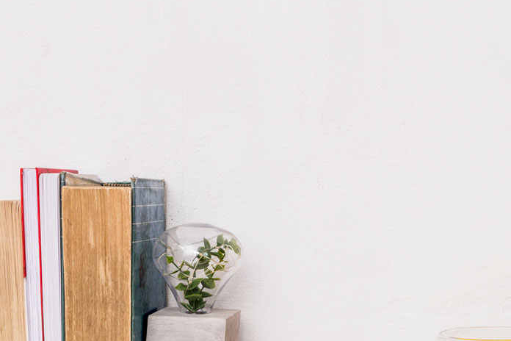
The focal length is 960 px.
Q1. distance from camera to the eucalyptus sprig @ 203,271? Measure in millimeters. Number only.
A1. 908

Q2. Tell me how far it is between the book @ 34,280 and the tan book @ 109,286. Measure in millimeters. Number only.
A2. 75

Q3. Let me know the depth of the spot at pixel 95,273. Measure in millimeters. Number only.
A3. 881

Q4. Measure the straight-line distance from the eucalyptus sprig @ 203,271 to the glass vase @ 197,264. Measure in millimeters. Number only.
A4. 10

Q5. Can you tell how far the tan book @ 109,286 is from the camera? Measure in millimeters. Number only.
A5. 881

